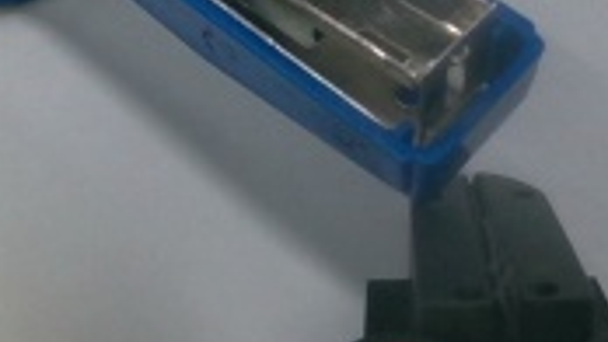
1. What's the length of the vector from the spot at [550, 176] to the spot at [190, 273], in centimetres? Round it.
6 cm.
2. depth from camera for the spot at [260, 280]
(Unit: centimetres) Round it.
11 cm.
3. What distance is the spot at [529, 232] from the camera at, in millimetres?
84 mm.
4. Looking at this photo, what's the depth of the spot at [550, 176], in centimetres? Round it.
12 cm.
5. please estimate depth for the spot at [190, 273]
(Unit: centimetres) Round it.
12 cm.
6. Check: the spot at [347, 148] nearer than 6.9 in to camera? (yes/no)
Yes.
